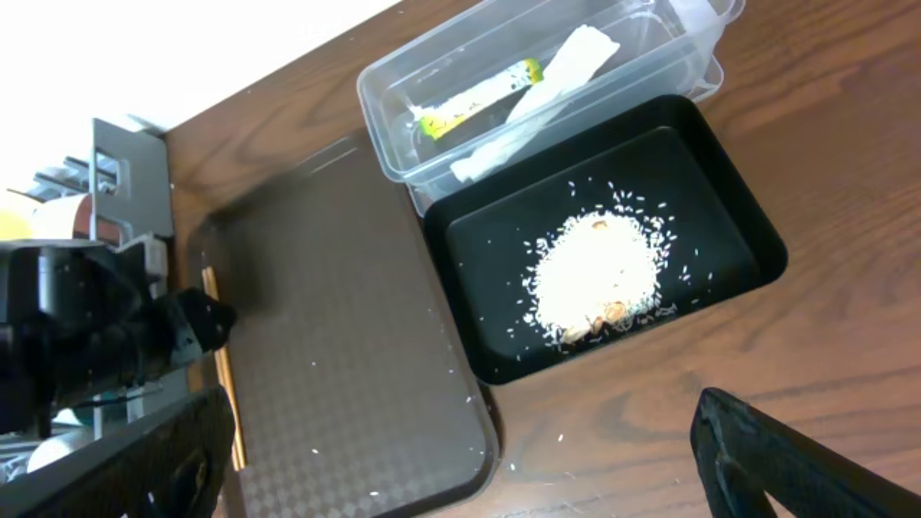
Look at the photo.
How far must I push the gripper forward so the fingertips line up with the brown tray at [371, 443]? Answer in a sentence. Looking down the gripper's axis, the fingertips are behind the brown tray at [371, 443] by 0.269 m.
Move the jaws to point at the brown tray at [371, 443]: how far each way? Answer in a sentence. Aiming the tool tip at the brown tray at [371, 443] without moving forward requires 0.085 m to the left and 0.288 m down.
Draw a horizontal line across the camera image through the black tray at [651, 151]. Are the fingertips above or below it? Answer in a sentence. In the camera image, the fingertips are below the black tray at [651, 151].
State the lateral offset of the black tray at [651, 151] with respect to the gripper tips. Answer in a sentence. The TCP must translate sideways to align with the black tray at [651, 151], by 0.184 m to the right.
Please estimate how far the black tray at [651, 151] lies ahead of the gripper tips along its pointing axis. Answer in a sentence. Counting only the direction the gripper points, the black tray at [651, 151] is ahead of the jaw tips by 0.376 m.
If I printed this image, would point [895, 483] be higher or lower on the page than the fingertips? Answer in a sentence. In the image, point [895, 483] appears lower than the fingertips.
